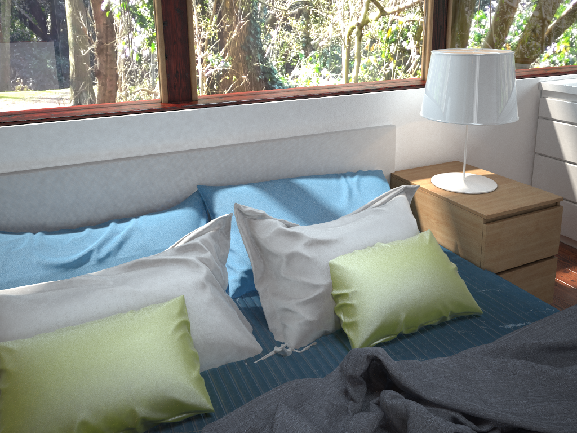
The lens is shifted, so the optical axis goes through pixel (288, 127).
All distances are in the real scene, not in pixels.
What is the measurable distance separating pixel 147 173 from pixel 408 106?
1.26 metres

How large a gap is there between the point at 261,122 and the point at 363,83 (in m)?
0.62

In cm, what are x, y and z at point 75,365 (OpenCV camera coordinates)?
(-49, 55, 114)

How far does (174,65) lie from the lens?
2007 millimetres

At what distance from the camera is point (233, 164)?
6.61 ft

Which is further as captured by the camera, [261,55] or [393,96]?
[393,96]

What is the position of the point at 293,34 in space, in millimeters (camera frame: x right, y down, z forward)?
(22, -416, 2211)

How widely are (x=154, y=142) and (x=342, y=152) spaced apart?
832 millimetres

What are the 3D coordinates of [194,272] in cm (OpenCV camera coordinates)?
(-28, 43, 147)

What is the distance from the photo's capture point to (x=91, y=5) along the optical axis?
1.84 metres

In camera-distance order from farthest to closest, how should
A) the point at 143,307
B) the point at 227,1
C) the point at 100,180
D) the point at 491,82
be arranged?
1. the point at 227,1
2. the point at 491,82
3. the point at 100,180
4. the point at 143,307

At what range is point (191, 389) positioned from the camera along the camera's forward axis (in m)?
1.18

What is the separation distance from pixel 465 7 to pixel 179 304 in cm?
208

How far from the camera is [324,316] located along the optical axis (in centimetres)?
148

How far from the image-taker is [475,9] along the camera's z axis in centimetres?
263

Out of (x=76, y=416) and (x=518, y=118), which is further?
(x=518, y=118)

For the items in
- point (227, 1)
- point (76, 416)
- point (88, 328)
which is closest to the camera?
point (76, 416)

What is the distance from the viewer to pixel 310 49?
2263 millimetres

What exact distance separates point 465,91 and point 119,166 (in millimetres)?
1366

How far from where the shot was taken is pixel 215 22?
6.73 feet

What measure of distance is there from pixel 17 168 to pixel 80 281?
555 millimetres

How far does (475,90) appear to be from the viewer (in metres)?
1.94

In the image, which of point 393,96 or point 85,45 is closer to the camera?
point 85,45
